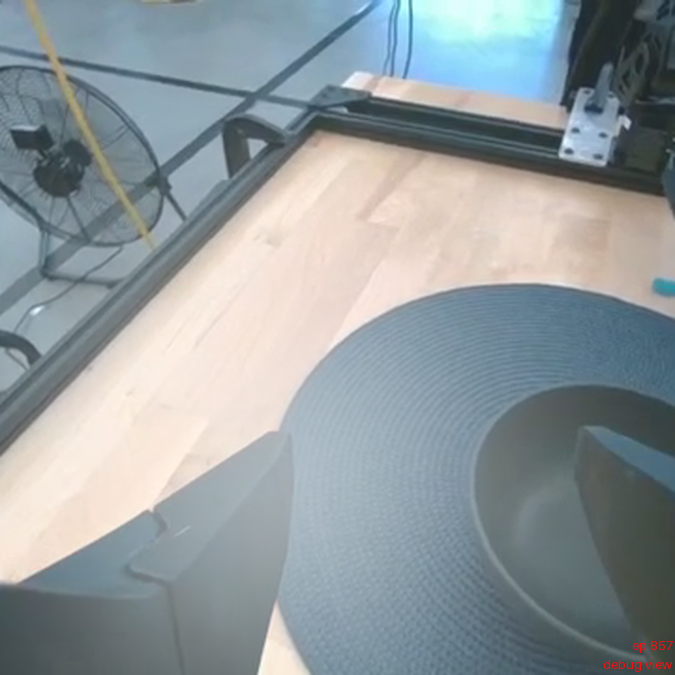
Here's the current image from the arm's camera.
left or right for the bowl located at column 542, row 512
Right.
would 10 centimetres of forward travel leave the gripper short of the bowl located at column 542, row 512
Yes.
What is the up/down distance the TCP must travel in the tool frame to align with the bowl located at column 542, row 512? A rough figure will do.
Down 16 centimetres.
